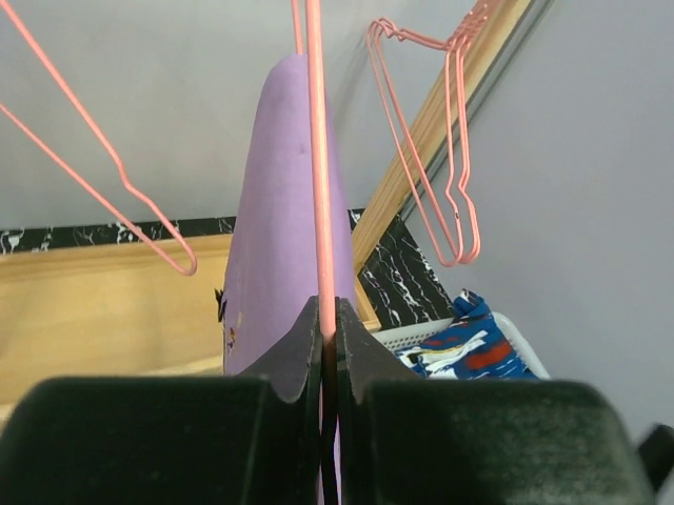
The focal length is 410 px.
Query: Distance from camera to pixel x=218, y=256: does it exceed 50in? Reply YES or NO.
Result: NO
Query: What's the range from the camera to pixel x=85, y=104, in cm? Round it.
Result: approx. 54cm
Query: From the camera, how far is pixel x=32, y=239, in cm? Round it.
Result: approx. 65cm
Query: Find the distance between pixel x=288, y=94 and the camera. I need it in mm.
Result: approx. 229mm
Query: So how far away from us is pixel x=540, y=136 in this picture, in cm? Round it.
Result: approx. 70cm
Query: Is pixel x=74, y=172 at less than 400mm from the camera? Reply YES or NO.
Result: NO
